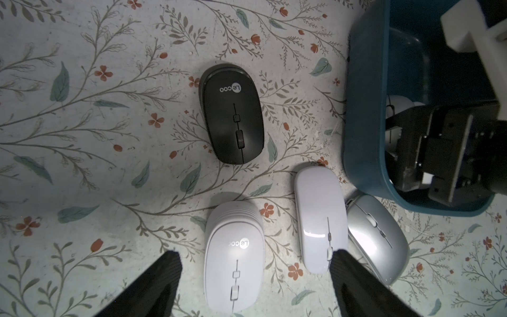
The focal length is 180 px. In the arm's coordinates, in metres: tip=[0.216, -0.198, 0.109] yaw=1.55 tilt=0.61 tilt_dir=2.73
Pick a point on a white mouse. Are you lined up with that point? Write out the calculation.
White mouse: pixel (235, 231)
Where the gripper would land if it went straight down: (233, 225)
Offset right in the picture ~ 0.001 m
Offset up in the picture ~ -0.005 m
Picture right, in the arm's axes = (cos(yaw), sin(yaw)) = (cos(1.55), sin(1.55)) = (0.021, 1.000)
Picture up, in the arm's axes = (-sin(yaw), cos(yaw)) = (-1.000, 0.021)
Move = offset right * picture right + offset up * picture up = 0.001 * (0.021, 1.000) + (-0.005) * (-1.000, 0.021) = (0.005, 0.001) m
Goal = tip + move = (0.216, -0.198) + (0.005, 0.001) = (0.221, -0.197) m
Distance to move = sqrt(0.005**2 + 0.001**2) = 0.005 m
Lined up (within 0.02 m)? 0.005 < 0.02, so yes
